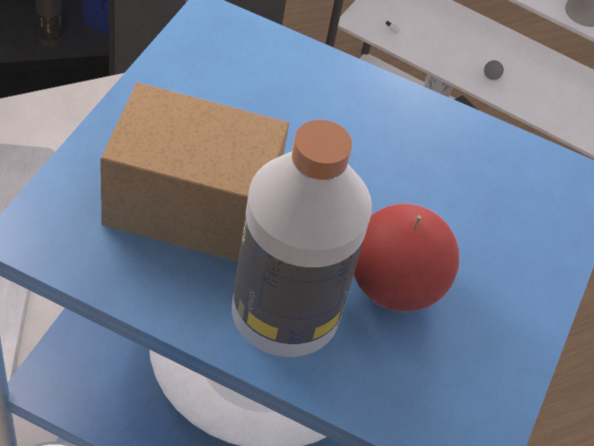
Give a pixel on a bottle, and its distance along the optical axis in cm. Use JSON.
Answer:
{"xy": [300, 243], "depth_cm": 57.8}

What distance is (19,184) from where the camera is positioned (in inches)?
47.43

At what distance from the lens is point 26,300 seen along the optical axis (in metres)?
1.117

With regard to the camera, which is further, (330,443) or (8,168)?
(8,168)

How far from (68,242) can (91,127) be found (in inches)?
3.90

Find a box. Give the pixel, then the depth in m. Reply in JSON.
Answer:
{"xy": [185, 169], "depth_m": 0.659}

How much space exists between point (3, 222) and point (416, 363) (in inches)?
10.84

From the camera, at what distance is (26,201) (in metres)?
0.712

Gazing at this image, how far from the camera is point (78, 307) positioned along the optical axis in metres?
0.679

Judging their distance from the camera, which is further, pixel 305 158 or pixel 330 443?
pixel 330 443

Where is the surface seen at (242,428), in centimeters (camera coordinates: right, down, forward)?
(-4.1, 15.5, 82.7)

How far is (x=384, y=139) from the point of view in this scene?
2.583ft

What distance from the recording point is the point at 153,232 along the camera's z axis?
70.0cm

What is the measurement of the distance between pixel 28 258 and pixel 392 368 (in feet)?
0.772

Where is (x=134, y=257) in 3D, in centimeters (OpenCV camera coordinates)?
(-10.3, 2.2, 69.7)

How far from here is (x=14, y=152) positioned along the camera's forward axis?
1231 mm

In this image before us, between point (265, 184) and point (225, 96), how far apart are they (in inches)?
8.64

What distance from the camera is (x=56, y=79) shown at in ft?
7.887
